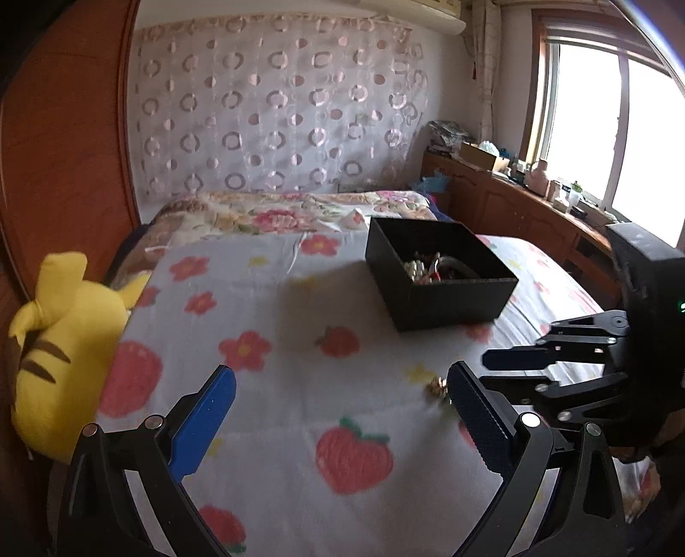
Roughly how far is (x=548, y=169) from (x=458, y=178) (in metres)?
0.710

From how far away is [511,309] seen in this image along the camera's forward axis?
0.894ft

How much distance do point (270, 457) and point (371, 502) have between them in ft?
0.221

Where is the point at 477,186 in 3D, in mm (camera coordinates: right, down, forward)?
(935, -729, 1549)

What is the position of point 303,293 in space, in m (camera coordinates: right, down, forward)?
(-0.039, 0.002, 0.263)

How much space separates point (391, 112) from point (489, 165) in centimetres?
86.6

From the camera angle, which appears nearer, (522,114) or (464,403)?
(464,403)

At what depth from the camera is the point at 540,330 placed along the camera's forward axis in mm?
245

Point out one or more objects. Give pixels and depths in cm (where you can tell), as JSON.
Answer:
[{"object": "wooden counter", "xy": [526, 210], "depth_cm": 120.3}, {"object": "flowered bedspread", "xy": [274, 210], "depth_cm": 111.8}, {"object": "black open box", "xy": [441, 274]}, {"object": "yellow striped plush toy", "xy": [64, 338]}]

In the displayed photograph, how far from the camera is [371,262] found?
0.296 m

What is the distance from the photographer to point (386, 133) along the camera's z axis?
180.9 centimetres

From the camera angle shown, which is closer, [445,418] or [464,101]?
[445,418]

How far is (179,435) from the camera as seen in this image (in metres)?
0.058

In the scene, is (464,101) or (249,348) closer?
(249,348)

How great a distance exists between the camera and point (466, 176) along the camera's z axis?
1.618 m

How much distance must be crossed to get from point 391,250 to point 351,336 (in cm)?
8.4

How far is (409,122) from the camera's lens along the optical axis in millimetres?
1780

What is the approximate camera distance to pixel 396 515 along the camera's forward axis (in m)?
0.110
